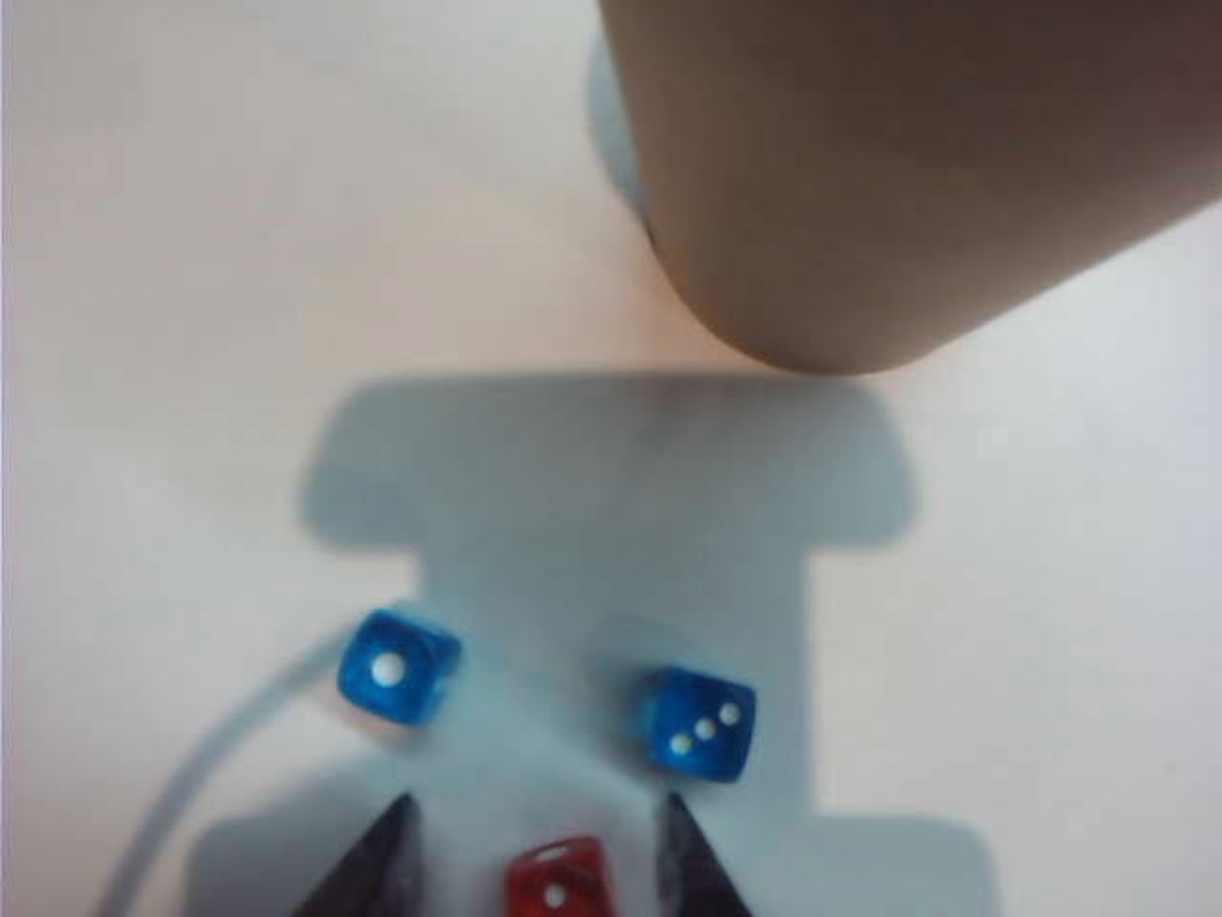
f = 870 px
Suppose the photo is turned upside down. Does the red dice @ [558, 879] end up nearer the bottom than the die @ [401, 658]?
no

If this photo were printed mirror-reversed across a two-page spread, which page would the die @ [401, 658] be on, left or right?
right

